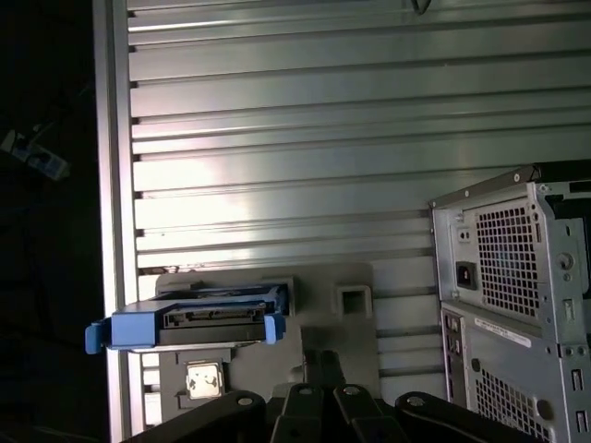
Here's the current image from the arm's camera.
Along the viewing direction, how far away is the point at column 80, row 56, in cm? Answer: Somewhere near 124.3cm.
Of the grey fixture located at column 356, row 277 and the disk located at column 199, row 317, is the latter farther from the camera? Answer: no
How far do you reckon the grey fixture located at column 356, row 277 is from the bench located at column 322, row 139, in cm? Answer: Approximately 14.7cm.
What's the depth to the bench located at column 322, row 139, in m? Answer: Depth: 0.383m.
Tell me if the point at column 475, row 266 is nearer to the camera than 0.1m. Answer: no
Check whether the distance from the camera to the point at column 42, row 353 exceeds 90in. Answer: no
